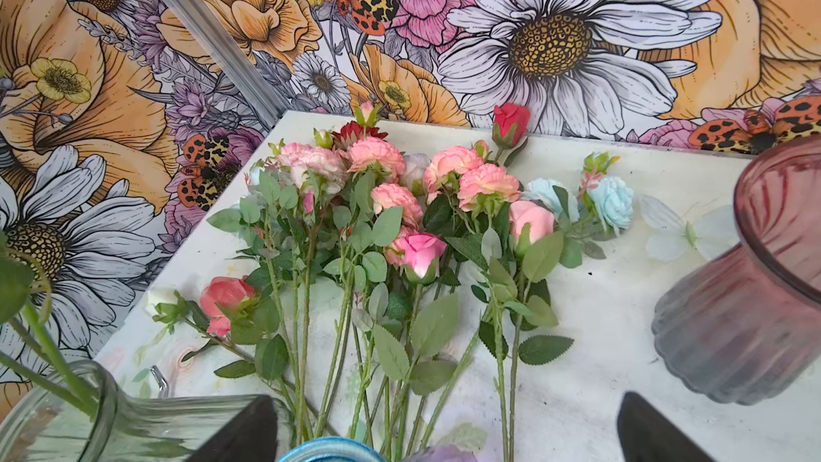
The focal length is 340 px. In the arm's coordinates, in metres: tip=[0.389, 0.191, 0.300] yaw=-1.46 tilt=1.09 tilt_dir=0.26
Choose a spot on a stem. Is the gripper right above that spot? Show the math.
Stem: at (82, 405)
Spot straight below the gripper: (531, 451)
Error right in the picture ≈ -0.280 m
Error up in the picture ≈ 0.018 m
Picture right, in the arm's axes = (cos(yaw), sin(yaw)) = (cos(-1.46), sin(-1.46)) = (0.111, -0.994)
Picture up, in the arm's axes = (-sin(yaw), cos(yaw)) = (0.994, 0.111)
Move = error right × picture right + error up × picture up = -0.280 × (0.111, -0.994) + 0.018 × (0.994, 0.111) = (-0.013, 0.280) m
Goal = tip + move = (0.389, 0.191) + (-0.013, 0.280) = (0.376, 0.471) m
Distance to move = √((-0.013)² + 0.280²) = 0.280 m
Lined up (within 0.02 m)? 0.280 ≥ 0.02, so no
